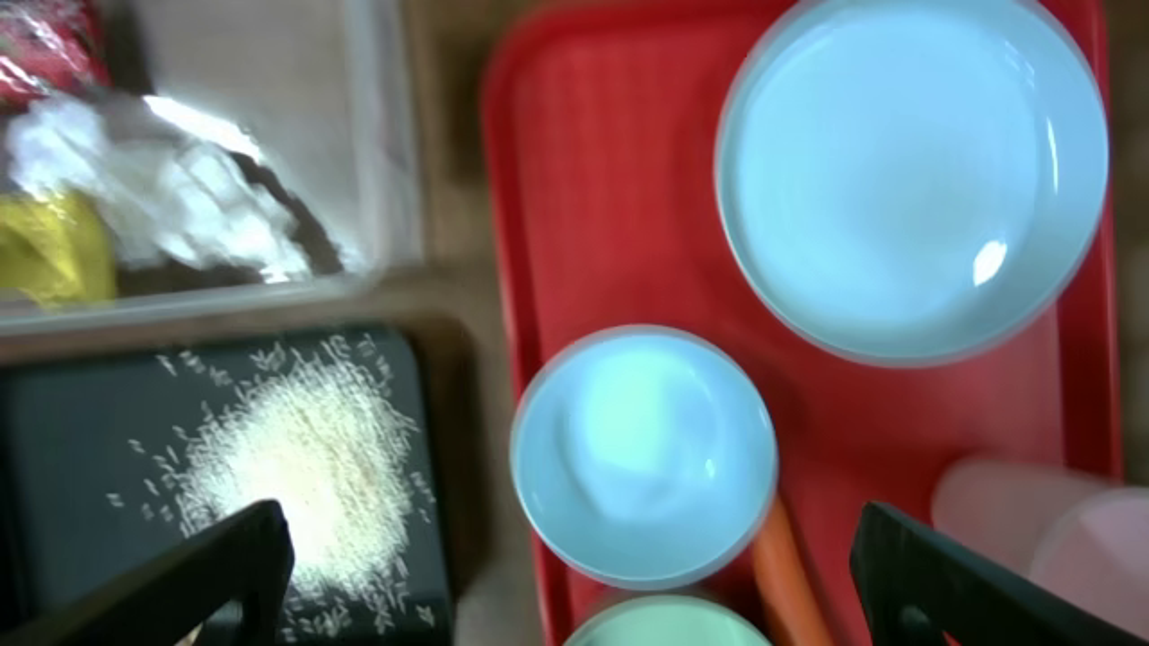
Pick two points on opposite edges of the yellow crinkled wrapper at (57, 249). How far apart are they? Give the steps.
Actual size ≈ 5.2 cm
Edges: (57, 194), (57, 307)
Apparent size = 307 - 194 = 113 px
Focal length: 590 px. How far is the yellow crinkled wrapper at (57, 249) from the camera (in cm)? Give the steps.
Distance from the camera = focal length · actual size / apparent size = 590 · 5.2 / 113 = 27.2 cm
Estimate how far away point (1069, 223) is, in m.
0.28
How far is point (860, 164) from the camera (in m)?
0.29
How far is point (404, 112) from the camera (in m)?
0.30
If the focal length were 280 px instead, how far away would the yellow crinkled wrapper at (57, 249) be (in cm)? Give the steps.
Distance from the camera = focal length · actual size / apparent size = 280 · 5.2 / 113 = 12.9 cm
